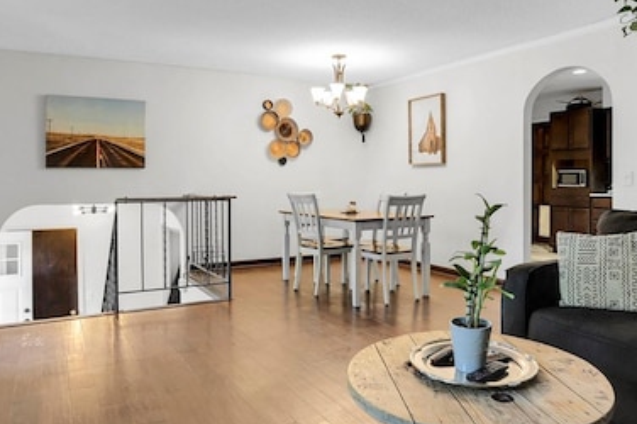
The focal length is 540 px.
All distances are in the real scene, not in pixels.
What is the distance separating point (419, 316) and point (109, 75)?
403cm

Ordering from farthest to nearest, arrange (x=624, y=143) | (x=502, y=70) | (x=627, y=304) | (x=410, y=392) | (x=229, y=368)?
(x=502, y=70)
(x=624, y=143)
(x=229, y=368)
(x=627, y=304)
(x=410, y=392)

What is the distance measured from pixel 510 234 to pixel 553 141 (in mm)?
3485

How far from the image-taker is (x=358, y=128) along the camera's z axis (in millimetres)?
7243

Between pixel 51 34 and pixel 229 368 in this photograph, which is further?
pixel 51 34

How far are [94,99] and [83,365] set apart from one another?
3.34 m

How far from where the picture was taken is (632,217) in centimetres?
281

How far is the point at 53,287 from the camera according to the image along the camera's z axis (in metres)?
6.55

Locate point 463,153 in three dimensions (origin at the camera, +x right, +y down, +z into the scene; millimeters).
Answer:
(1564, -635, 5761)

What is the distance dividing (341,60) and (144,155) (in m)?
2.37

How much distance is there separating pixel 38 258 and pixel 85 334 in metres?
2.97

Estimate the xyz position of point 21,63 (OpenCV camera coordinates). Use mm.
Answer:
(-2932, -1469, 5311)

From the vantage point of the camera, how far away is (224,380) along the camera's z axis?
2.95m

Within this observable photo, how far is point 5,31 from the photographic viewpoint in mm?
4574

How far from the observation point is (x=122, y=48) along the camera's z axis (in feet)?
17.0

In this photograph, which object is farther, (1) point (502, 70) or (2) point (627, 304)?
(1) point (502, 70)

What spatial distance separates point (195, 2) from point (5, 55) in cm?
263

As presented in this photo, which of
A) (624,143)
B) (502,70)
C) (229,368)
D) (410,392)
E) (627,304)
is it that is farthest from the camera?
(502,70)

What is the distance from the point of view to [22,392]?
2.78m

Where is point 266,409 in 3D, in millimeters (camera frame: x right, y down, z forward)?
(-242, 928, 2581)

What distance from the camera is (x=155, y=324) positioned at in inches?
159

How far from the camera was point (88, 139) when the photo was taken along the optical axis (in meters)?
5.61

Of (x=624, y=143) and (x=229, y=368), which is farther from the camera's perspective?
(x=624, y=143)
